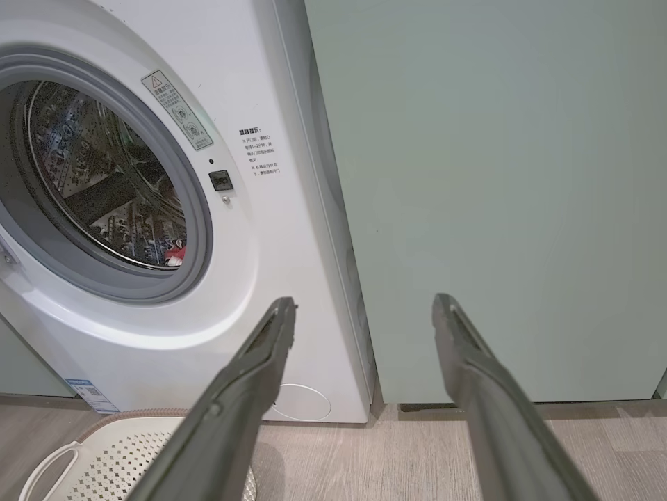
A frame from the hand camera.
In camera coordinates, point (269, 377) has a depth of 3.2 inches.
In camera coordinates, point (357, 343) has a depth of 19.9 inches.
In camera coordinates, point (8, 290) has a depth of 21.9 inches.
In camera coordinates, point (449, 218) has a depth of 14.2 inches.
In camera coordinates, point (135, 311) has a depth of 22.0 inches.
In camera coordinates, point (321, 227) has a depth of 15.6 inches.
